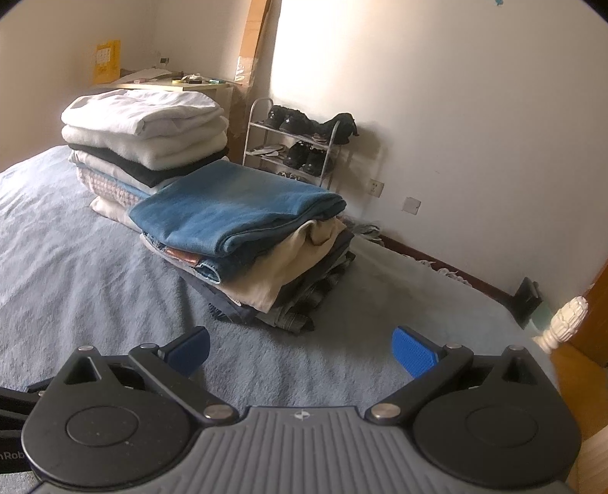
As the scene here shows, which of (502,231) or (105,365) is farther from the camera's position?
(502,231)

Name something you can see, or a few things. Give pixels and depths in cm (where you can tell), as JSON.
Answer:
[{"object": "white bedpost finial", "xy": [565, 319]}, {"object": "desk", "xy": [170, 84], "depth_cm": 111.1}, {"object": "yellow box", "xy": [107, 61], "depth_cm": 108.3}, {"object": "shoe rack", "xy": [297, 143], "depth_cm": 127.5}]

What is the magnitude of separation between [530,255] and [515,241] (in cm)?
14.2

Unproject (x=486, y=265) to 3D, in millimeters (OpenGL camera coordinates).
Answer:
(989, -92, -1330)

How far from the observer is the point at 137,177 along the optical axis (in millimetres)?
370

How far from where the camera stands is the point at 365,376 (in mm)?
359

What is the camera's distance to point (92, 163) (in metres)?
0.39

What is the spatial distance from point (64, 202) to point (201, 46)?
1.33 metres

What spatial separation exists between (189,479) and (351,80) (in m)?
1.40

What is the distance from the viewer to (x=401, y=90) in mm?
1089

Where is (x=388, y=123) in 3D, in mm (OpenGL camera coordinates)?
(384, 568, -1184)

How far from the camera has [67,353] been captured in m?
0.25

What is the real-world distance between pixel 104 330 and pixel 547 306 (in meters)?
2.02

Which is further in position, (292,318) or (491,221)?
(491,221)

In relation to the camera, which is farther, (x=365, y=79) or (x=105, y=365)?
(x=365, y=79)

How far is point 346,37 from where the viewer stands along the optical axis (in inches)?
41.38

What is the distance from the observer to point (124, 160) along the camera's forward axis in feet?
1.23

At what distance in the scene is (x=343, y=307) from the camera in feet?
1.51
